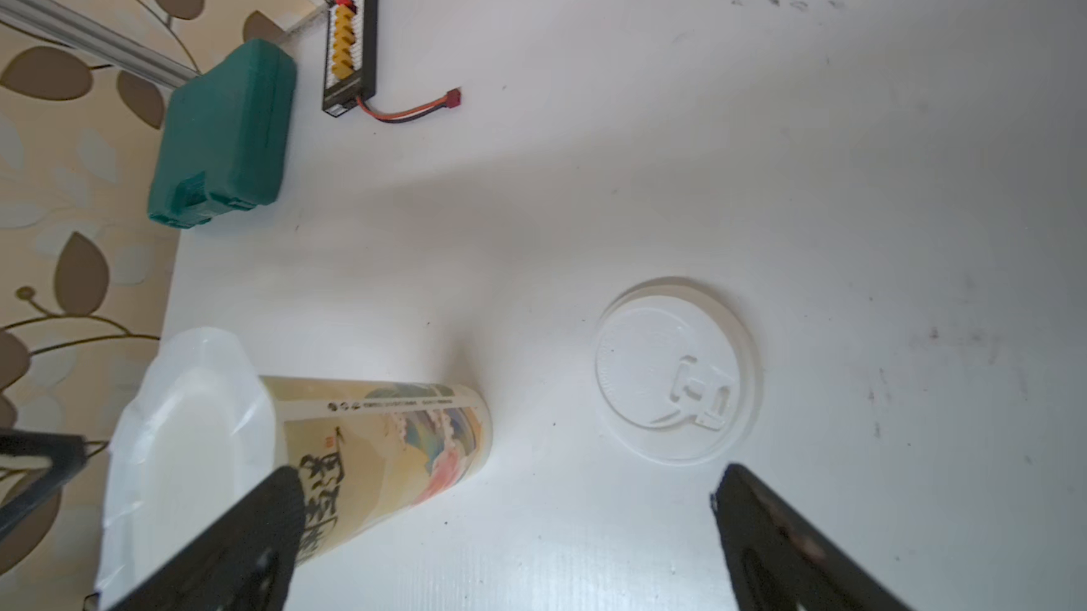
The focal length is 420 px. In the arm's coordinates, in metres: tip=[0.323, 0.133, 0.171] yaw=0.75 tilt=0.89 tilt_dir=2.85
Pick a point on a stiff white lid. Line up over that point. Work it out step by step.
Stiff white lid: pixel (677, 380)
Where the gripper would land: (657, 429)
Offset right in the picture ≈ 0.012 m
Offset up in the picture ≈ 0.024 m
Picture right, in the arm's axes = (cos(yaw), sin(yaw)) = (cos(0.75), sin(0.75)) = (0.732, 0.682)
Picture up, in the arm's axes = (-sin(yaw), cos(yaw)) = (-0.682, 0.732)
Move = offset right × picture right + offset up × picture up = 0.012 × (0.732, 0.682) + 0.024 × (-0.682, 0.732) = (-0.008, 0.026) m
New position = tip + move = (0.323, 0.133) + (-0.008, 0.026) = (0.315, 0.159) m
Distance to move = √((-0.008)² + 0.026²) = 0.027 m
Lined up already (within 0.02 m)? 0.027 ≥ 0.02, so no
